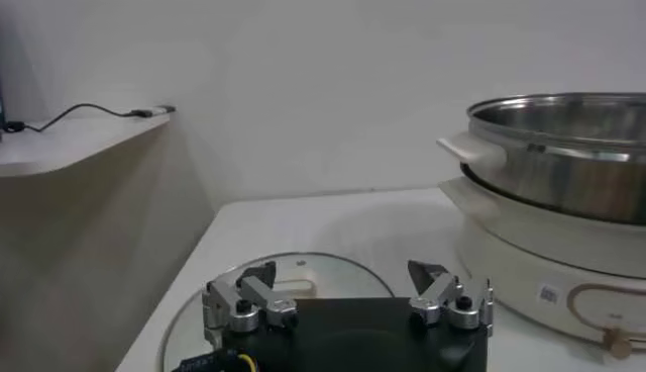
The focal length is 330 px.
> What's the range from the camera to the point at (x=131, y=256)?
0.826 m
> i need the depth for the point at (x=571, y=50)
0.650 m
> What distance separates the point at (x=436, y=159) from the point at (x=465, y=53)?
0.221 m
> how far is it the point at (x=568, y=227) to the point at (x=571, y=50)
0.529 m
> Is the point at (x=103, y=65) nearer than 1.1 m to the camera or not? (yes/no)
yes
